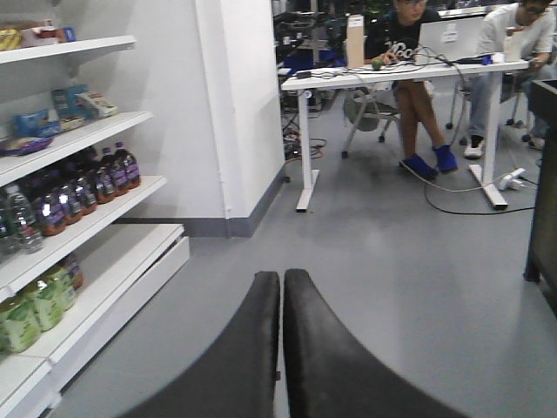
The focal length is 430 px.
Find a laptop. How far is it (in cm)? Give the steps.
Pixel: (453, 39)
Endpoints: (418, 44), (479, 37)
Size in pixels = √((479 − 418)² + (44 − 37)²) = 61 px
Physical size ≈ 31.5 cm
Depth = focal length × physical size ÷ size in pixels = 430 × 31.5 ÷ 61 = 222.0 cm
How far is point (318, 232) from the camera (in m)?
2.212
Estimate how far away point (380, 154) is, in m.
3.318
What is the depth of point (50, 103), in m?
1.809
